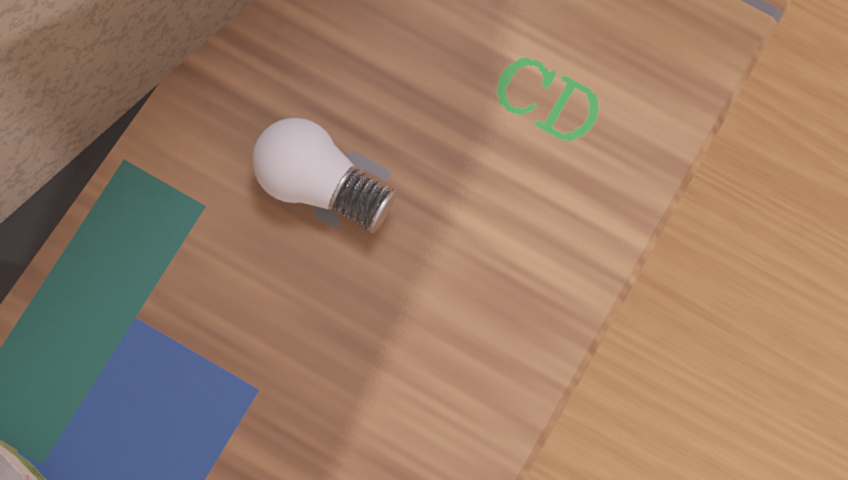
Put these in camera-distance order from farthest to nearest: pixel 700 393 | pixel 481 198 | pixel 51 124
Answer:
1. pixel 700 393
2. pixel 481 198
3. pixel 51 124

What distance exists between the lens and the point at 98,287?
1.154 ft

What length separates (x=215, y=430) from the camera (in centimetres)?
34.4

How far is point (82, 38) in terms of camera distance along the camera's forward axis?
31.4cm

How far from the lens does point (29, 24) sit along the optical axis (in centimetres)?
29.3

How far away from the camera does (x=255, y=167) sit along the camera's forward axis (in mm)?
345

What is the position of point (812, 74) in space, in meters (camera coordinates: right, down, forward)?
(0.329, -0.140, 1.246)

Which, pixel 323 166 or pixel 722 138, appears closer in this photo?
pixel 323 166

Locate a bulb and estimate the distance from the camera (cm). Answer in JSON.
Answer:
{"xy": [317, 173], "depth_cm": 34.1}

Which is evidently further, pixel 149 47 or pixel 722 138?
pixel 722 138

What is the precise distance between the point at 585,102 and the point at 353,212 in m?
0.07

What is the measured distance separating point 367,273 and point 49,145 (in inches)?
3.16

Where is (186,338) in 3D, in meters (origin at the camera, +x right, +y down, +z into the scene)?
(-0.056, 0.023, 0.349)

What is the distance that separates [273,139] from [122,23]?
0.04 m

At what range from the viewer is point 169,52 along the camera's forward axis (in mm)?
355

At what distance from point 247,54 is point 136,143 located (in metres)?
0.04

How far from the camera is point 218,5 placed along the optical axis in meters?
0.36

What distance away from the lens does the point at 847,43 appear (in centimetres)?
125.2
